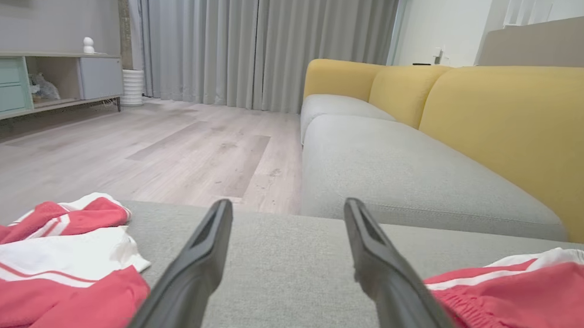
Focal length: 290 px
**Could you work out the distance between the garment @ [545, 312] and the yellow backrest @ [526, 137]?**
About 79.1 centimetres

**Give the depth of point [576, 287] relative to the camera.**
About 26.5 centimetres

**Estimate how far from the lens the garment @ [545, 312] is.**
About 22.8 centimetres

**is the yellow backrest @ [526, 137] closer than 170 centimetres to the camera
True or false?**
True

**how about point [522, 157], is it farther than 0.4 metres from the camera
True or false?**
True

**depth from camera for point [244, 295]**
About 24.9 centimetres

